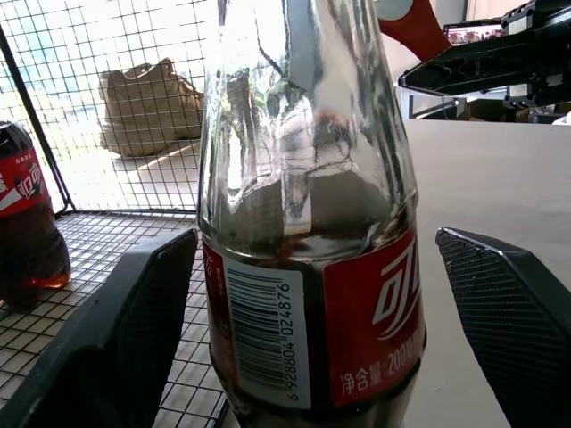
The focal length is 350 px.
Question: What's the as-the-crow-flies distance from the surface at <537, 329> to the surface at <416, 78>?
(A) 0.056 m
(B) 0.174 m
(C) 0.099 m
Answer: (B) 0.174 m

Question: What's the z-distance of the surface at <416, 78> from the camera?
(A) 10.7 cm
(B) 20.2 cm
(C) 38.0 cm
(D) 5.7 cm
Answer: (B) 20.2 cm

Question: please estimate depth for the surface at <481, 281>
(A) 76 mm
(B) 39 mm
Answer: (A) 76 mm

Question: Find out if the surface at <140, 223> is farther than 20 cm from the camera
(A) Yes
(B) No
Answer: (A) Yes

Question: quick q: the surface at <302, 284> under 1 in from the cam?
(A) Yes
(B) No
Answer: (B) No

